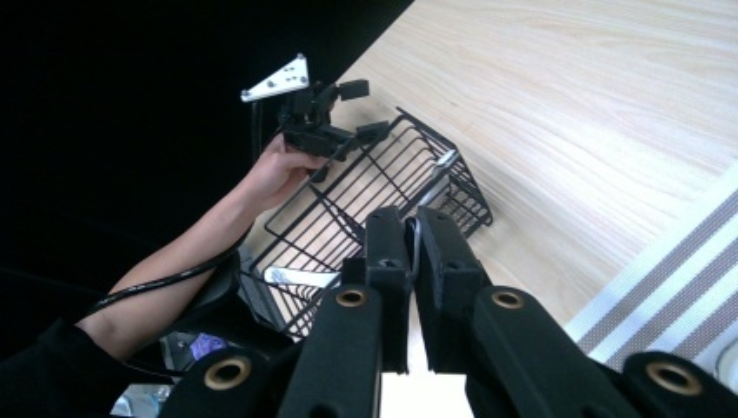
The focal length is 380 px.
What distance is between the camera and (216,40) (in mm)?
923

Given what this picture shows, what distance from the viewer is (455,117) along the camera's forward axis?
1.552 feet

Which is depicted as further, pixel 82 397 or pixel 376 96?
pixel 376 96

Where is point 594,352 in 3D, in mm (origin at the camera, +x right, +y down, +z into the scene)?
(179, 114, 298)

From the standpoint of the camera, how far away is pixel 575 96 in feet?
1.33

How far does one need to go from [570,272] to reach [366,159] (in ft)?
0.94

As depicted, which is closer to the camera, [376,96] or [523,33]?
[523,33]

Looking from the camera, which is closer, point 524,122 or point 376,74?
point 524,122

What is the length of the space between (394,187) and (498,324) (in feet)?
1.28

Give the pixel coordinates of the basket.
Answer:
[366,201]

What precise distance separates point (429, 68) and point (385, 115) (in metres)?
0.09

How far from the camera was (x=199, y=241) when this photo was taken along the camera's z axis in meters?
0.47

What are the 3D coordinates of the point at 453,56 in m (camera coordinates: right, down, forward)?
(0.118, -0.211, 0.523)

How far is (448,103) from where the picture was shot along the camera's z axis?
0.49m

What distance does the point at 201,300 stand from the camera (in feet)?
1.61

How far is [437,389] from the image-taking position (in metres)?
0.34

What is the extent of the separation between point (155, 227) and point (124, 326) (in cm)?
92.0

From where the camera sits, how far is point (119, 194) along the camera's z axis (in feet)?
3.75
